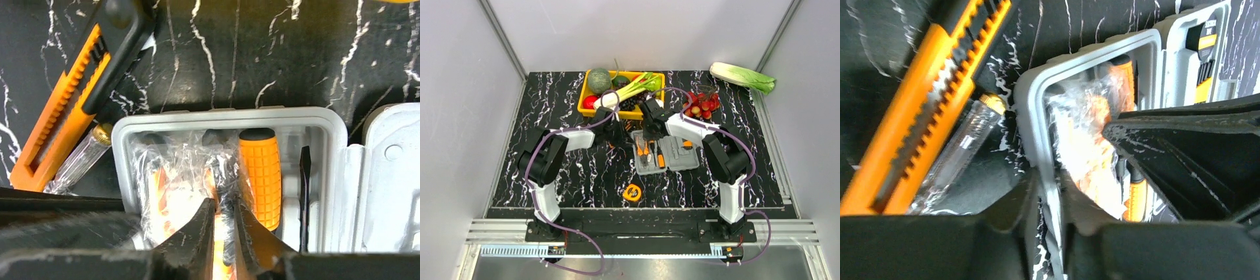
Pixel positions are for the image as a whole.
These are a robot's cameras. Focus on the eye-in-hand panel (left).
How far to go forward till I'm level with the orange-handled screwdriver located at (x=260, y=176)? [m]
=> 0.007 meters.
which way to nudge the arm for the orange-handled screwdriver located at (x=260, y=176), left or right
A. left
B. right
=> B.
